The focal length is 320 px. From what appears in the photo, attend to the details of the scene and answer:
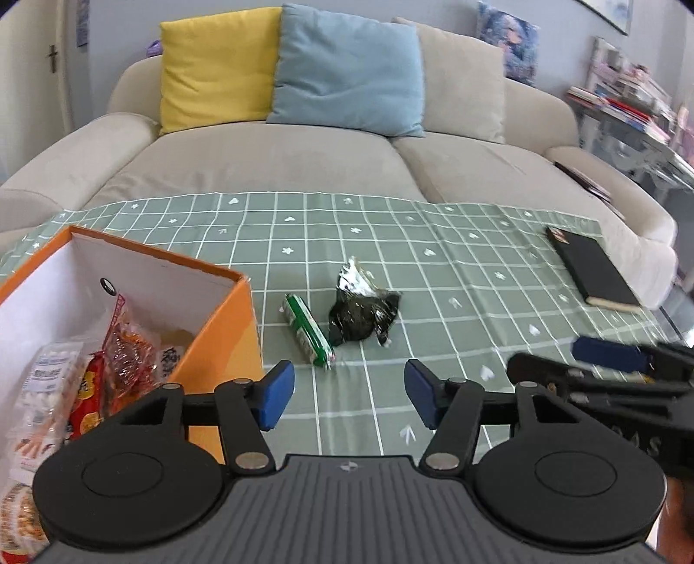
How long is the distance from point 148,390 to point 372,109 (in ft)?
2.754

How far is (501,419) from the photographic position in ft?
0.285

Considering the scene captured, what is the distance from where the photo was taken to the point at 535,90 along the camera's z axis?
1006mm

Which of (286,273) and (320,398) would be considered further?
(286,273)

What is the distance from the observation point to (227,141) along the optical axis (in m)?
0.687

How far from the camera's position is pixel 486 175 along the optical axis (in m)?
0.678

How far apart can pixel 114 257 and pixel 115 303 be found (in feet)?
0.254

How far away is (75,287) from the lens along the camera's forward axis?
0.237 metres

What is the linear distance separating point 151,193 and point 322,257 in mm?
365

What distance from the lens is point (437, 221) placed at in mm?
508

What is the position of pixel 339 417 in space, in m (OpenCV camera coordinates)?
(-0.007, 0.102, 0.248)

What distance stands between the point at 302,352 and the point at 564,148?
137.9 cm

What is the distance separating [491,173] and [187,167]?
0.682 m

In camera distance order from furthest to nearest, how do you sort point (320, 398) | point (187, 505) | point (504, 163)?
point (504, 163) → point (320, 398) → point (187, 505)

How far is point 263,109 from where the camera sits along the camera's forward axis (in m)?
0.820

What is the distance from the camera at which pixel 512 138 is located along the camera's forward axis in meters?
1.029

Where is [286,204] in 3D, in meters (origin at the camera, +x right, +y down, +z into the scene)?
(-0.098, -0.135, 0.496)

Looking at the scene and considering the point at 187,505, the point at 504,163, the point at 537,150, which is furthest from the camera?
the point at 537,150

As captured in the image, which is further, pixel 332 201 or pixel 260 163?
pixel 260 163

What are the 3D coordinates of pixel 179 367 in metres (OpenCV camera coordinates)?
(-0.080, 0.037, 0.136)

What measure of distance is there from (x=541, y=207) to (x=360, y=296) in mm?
546

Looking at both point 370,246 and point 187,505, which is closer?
point 187,505

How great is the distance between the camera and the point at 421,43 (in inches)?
30.83
